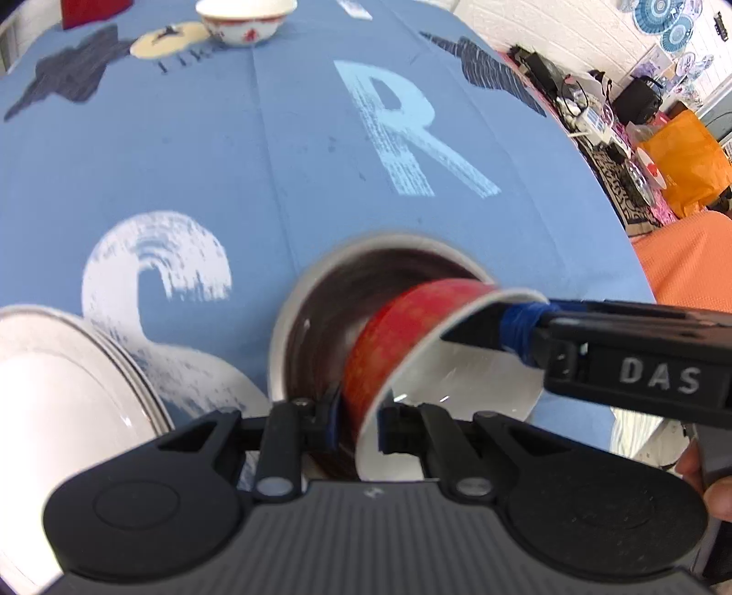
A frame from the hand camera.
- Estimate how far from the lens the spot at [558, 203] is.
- 34.3 cm
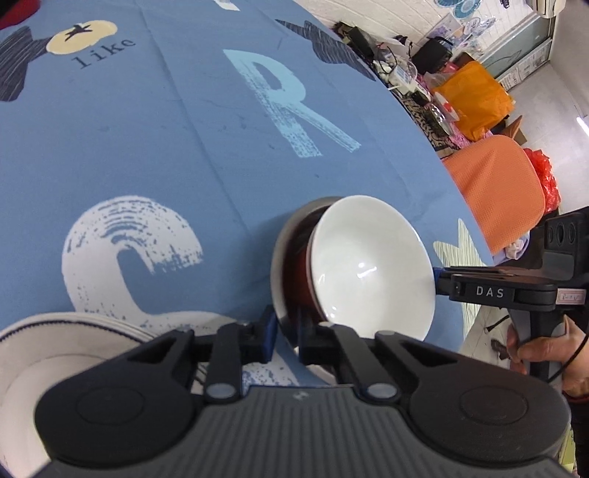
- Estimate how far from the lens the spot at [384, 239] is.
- 18.6 cm
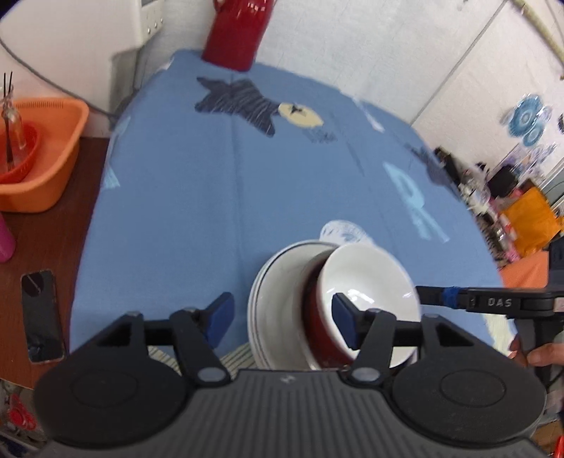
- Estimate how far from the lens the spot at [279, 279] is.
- 23.1 cm
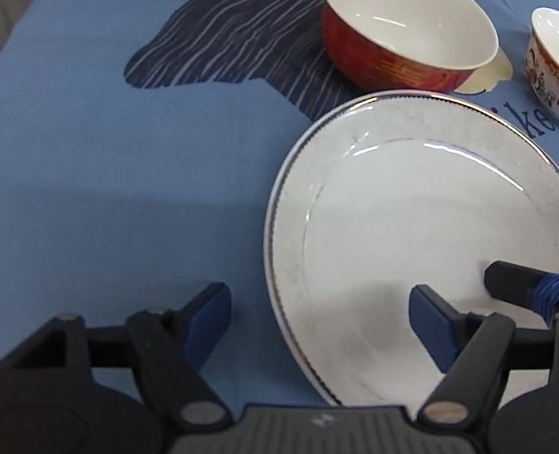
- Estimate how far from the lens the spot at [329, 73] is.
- 23.8 cm
